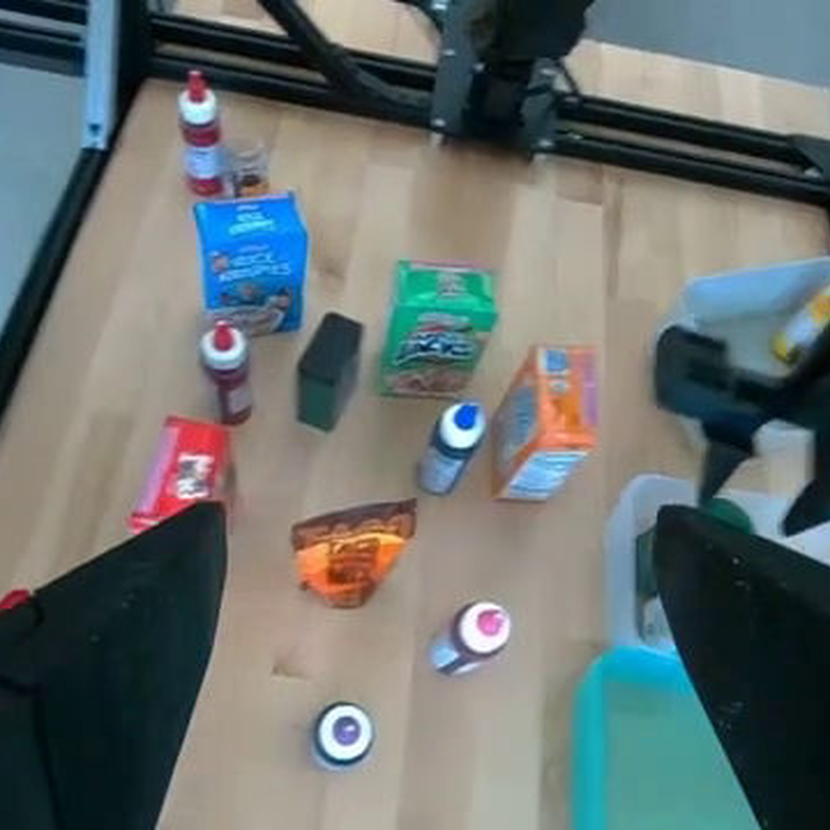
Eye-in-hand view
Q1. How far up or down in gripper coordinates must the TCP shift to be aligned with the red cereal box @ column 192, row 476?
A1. For the arm to point straight at the red cereal box @ column 192, row 476, its up/down shift in the gripper's frame is 133 mm down.

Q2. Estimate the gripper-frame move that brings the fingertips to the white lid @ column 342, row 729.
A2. Looks like 30 mm to the left, 251 mm down and 225 mm forward.

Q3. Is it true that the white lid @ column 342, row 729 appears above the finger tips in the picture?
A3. No.

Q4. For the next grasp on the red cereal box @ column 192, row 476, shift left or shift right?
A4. For the red cereal box @ column 192, row 476, it's left.

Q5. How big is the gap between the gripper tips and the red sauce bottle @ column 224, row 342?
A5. About 417 mm from the red sauce bottle @ column 224, row 342.

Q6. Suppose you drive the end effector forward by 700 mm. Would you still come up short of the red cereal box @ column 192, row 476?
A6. no

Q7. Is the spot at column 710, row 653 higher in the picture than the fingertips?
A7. No.

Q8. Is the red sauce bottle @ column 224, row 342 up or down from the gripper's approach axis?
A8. For pointing at the red sauce bottle @ column 224, row 342, the required vertical shift in the end effector's frame is down.

